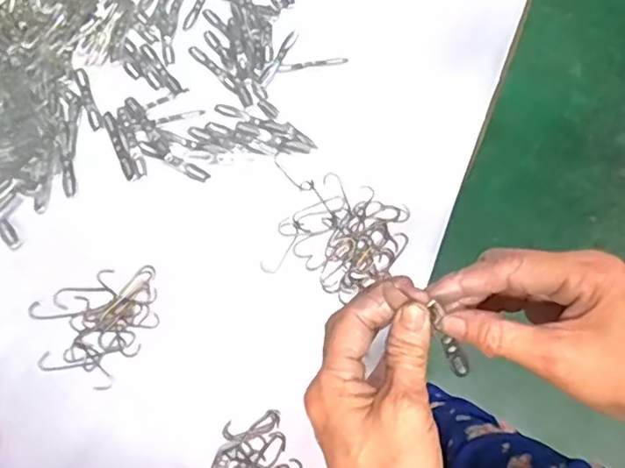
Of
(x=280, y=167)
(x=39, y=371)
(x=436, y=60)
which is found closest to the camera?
(x=39, y=371)

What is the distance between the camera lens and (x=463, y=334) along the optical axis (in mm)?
291

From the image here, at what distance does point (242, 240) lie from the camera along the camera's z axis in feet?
1.471

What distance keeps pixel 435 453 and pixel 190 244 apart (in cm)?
25.5

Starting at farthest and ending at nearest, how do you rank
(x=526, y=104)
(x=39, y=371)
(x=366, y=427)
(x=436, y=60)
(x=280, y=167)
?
(x=526, y=104) → (x=436, y=60) → (x=280, y=167) → (x=39, y=371) → (x=366, y=427)

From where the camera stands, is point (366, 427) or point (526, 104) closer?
point (366, 427)

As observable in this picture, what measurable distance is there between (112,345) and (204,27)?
29.1 centimetres

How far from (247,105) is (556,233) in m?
1.017

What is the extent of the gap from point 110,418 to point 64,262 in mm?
121

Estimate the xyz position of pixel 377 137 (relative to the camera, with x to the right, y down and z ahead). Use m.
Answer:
(0.054, -0.080, 0.489)

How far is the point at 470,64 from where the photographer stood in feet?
1.722

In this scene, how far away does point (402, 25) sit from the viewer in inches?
21.38

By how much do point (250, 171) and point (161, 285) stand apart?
113mm

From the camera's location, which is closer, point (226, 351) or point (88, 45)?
point (226, 351)

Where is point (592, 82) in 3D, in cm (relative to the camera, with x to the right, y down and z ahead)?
(69.9, -37.8, 148.2)

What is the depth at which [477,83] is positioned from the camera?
52.0 centimetres

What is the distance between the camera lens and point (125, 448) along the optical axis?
0.386m

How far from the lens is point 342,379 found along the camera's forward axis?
0.271m

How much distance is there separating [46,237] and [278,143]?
192 millimetres

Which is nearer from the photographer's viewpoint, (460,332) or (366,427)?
(366,427)

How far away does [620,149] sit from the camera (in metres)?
1.407

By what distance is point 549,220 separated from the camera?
1320 millimetres

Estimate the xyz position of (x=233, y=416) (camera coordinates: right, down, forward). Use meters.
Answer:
(-0.052, 0.122, 0.396)
